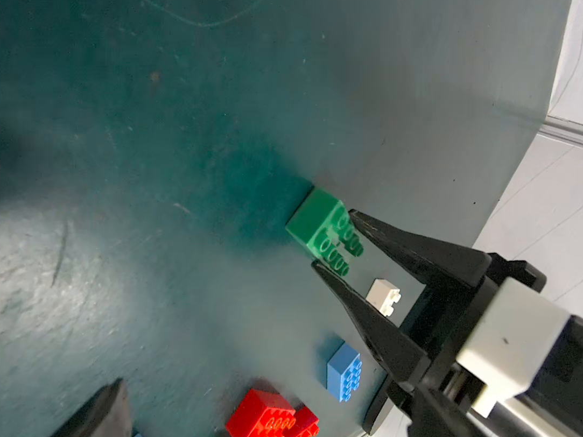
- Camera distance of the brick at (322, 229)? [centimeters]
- About 20.7 centimeters.
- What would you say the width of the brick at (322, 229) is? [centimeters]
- About 3.2 centimeters.
